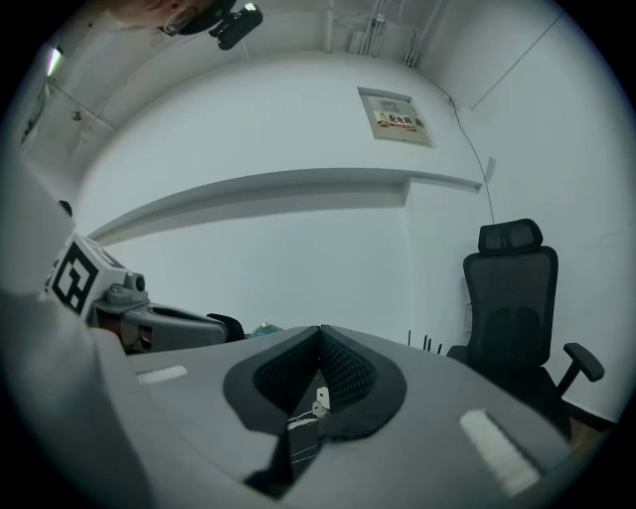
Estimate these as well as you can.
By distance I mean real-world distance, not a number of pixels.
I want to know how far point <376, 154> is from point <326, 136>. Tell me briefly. Roughly 26.9 centimetres in a straight line.
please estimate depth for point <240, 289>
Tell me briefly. That's 74.7 centimetres.
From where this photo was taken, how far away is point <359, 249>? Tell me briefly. I'd say 78.0 centimetres.
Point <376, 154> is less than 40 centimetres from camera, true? no
